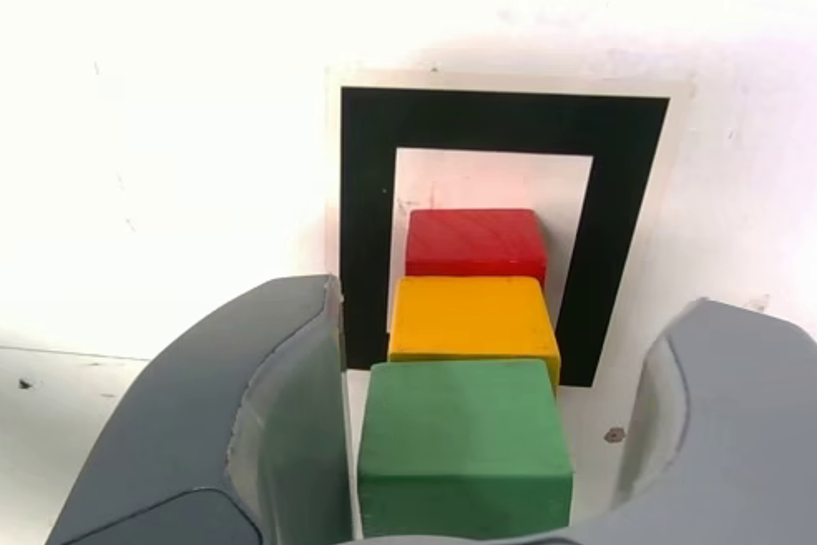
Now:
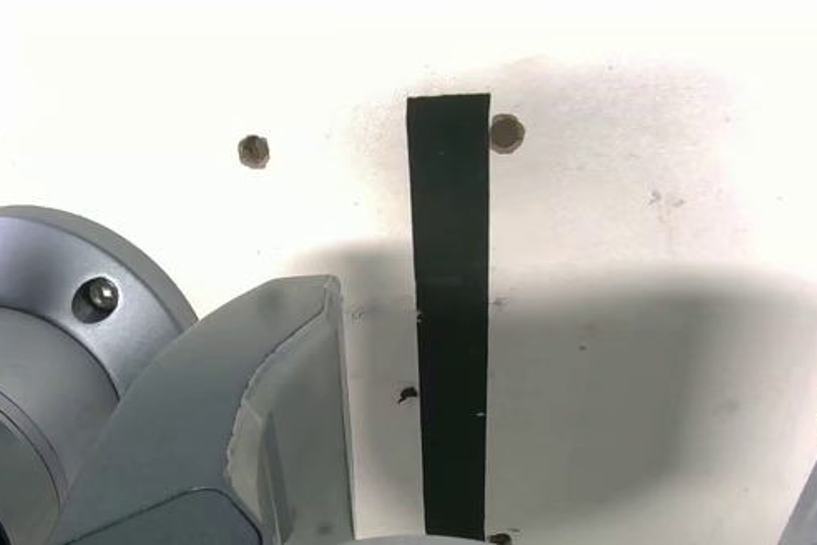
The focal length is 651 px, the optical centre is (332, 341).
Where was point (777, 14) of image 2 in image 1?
out of view
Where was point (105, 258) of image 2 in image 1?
out of view
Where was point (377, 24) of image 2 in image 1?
out of view
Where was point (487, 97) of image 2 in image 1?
out of view
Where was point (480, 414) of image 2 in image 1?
out of view
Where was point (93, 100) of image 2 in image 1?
out of view
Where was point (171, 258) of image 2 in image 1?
out of view
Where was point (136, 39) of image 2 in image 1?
out of view
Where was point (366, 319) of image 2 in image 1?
out of view
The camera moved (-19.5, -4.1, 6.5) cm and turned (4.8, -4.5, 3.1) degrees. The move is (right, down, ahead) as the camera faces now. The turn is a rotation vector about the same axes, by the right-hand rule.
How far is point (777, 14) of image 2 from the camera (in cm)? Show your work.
In image 1: out of view, so can't triangulate
Depth by eye ≈ 13.7 cm
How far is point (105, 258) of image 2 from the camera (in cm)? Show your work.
In image 1: out of view, so can't triangulate
Depth by eye ≈ 18.3 cm
